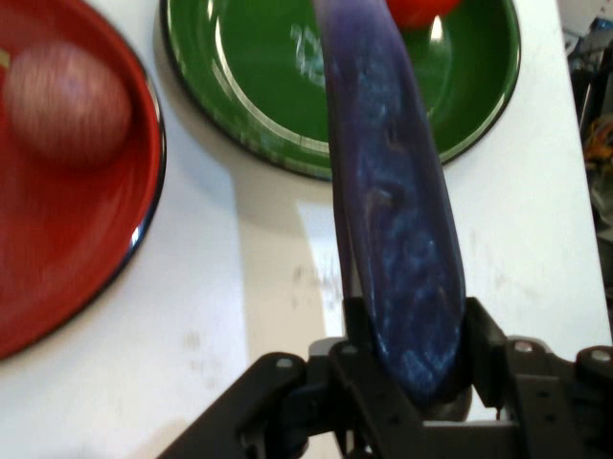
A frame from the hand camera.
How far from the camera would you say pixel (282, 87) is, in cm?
It's about 37.0 cm away.

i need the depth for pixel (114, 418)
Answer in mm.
Somewhere near 307 mm.

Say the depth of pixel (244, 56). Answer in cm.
Looks like 37.2 cm.

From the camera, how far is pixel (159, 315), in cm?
Close to 32.5 cm.

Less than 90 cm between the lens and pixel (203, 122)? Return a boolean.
true

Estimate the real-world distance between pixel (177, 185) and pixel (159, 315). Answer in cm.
About 7.8 cm, straight-line.

